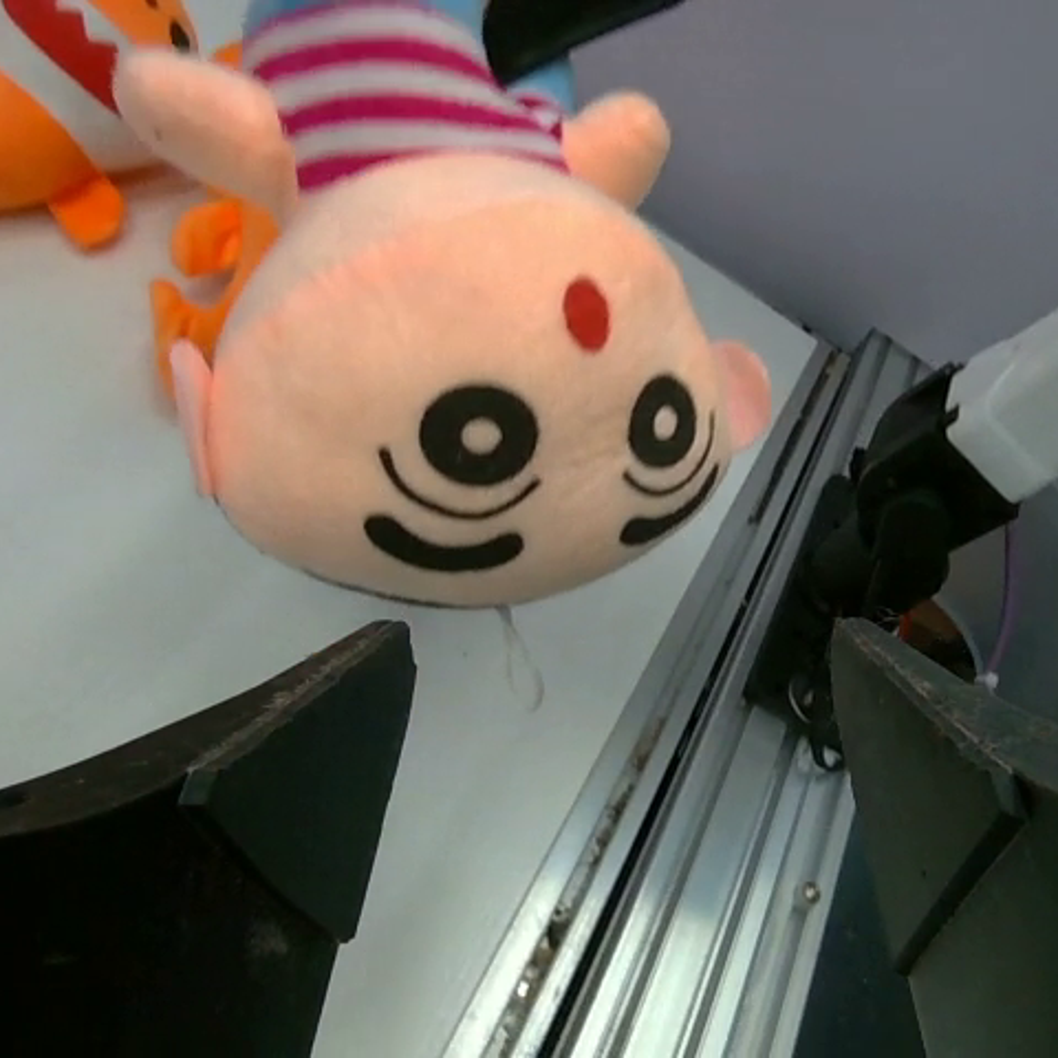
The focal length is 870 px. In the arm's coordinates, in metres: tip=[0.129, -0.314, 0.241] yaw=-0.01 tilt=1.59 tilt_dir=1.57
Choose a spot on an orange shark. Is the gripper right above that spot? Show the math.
Orange shark: pixel (38, 133)
Where the gripper would land: (377, 967)
Error right in the image ≈ -0.235 m
Error up in the image ≈ 0.327 m
Image right, in the arm's axes = (cos(yaw), sin(yaw)) = (cos(-0.01), sin(-0.01)) = (1.000, -0.010)
Image up, in the arm's axes = (-sin(yaw), cos(yaw)) = (0.010, 1.000)
Move = error right × image right + error up × image up = -0.235 × (1.000, -0.010) + 0.327 × (0.010, 1.000) = (-0.232, 0.329) m
New position = tip + move = (0.129, -0.314) + (-0.232, 0.329) = (-0.103, 0.015) m
Length of the move = √((-0.232)² + 0.329²) = 0.403 m
Lined up (within 0.02 m)? 0.403 ≥ 0.02, so no
